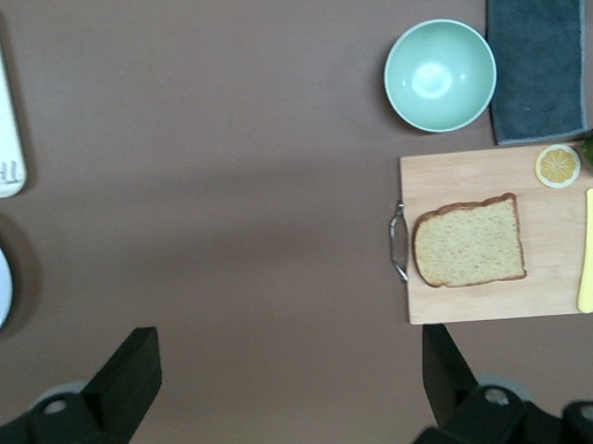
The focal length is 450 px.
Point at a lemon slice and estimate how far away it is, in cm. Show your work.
Position in the image: (557, 162)
Opposite edges: (547, 185), (567, 146)
Apparent size = √((567 − 547)² + (185 − 146)²) = 44 px
Real size ≈ 5.6 cm
Distance = focal length × real size ÷ apparent size = 450 × 5.6 ÷ 44 = 57.3 cm
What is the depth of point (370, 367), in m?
0.640
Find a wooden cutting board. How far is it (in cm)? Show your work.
Position in the image: (435, 180)
Opposite edges: (523, 147), (534, 316)
Apparent size = √((534 − 523)² + (316 − 147)²) = 169 px
Real size ≈ 23.6 cm
Distance = focal length × real size ÷ apparent size = 450 × 23.6 ÷ 169 = 62.8 cm
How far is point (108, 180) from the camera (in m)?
0.613
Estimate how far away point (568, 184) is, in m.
0.585
